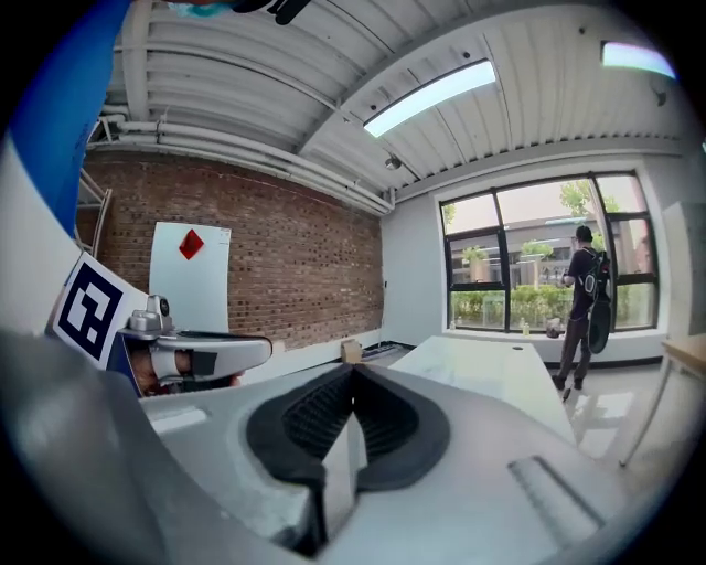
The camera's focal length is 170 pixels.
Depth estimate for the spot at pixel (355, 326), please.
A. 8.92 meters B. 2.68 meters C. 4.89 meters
B.
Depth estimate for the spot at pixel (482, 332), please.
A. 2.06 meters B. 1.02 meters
A.
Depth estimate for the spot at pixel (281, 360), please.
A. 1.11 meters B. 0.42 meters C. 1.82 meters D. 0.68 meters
C.
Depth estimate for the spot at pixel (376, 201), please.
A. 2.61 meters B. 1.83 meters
A.
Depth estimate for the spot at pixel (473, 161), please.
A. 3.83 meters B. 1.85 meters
B.
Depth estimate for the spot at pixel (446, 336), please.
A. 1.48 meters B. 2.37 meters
B.
